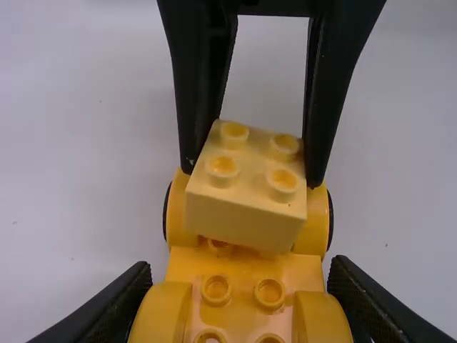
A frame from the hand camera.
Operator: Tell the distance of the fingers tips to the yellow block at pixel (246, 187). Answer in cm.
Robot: 3.6 centimetres
